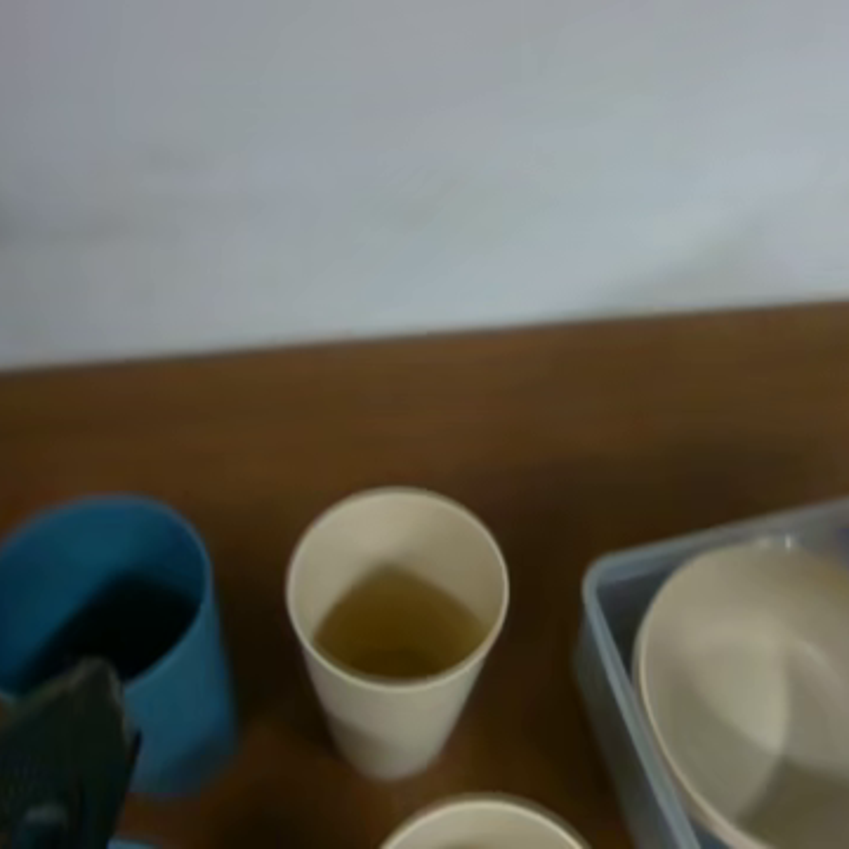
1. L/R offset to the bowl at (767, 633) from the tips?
Right by 16.1 centimetres.
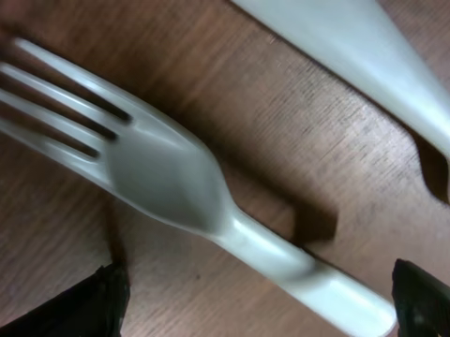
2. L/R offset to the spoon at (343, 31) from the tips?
Right by 2.1 centimetres.
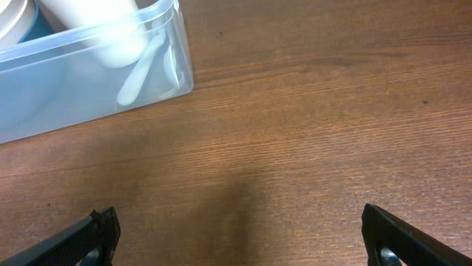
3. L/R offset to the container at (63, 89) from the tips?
Left by 14.4 centimetres.
